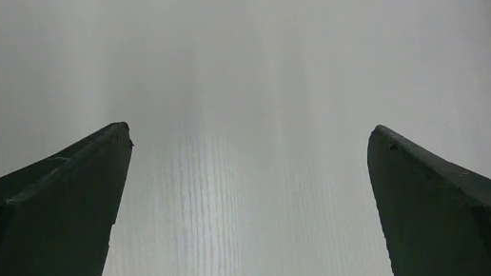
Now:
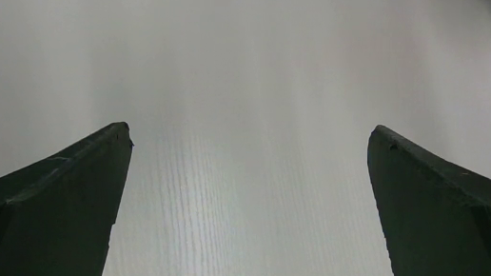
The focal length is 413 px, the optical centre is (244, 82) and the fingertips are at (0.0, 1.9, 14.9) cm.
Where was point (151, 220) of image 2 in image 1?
[171, 222]
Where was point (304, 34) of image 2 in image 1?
[326, 39]
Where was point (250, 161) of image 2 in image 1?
[271, 166]
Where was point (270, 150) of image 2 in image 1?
[291, 156]
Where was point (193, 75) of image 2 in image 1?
[214, 77]
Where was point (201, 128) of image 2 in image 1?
[222, 131]
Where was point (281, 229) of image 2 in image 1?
[299, 237]
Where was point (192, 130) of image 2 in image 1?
[213, 133]
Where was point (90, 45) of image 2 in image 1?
[110, 43]
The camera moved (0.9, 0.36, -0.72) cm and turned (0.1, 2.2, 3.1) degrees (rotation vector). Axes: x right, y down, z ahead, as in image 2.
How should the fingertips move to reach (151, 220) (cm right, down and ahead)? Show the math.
Same point in image 1: (171, 222)
Lens distortion: small
Corrected for the turn = (171, 222) rotated by (-0.1, -2.2, -3.1) degrees = (162, 228)
Parallax in x = 162 - 151 = 11 px
Pixels from centre = 162 - 244 = -82 px
Depth = (focal length * move right - pixels from centre * move ahead) / parallax = (413 * 0.9 - (-82) * (-0.72)) / 11 = (371.7 - 59.04) / 11 = 312.66 / 11 = 28.4 cm
Right of the camera = (x - centre x) * depth / focal length = (151 - 244) * 28.4 / 413 = -6.4 cm
Down from the camera = (y - centre y) * depth / focal length = (220 - 82) * 28.4 / 413 = 9.5 cm
From the fingertips = (right, down, depth) - fingertips = (-6.4, 9.5, 28.4) - (0.0, 1.9, 14.9) = (-6.4, 7.6, 13.5) cm
Between the fingers? no
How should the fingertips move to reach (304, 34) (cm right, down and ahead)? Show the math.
Same point in image 1: (326, 39)
Lens distortion: too large to triangulate
Depth by eye ≈ 39.1 cm
Right of the camera = (x - centre x) * depth / focal length = (304 - 244) * 39.1 / 413 = 5.7 cm
Down from the camera = (y - centre y) * depth / focal length = (34 - 82) * 39.1 / 413 = -4.5 cm
From the fingertips = (right, down, depth) - fingertips = (5.7, -4.5, 39.1) - (0.0, 1.9, 14.9) = (5.7, -6.4, 24.2) cm
Between the fingers? no
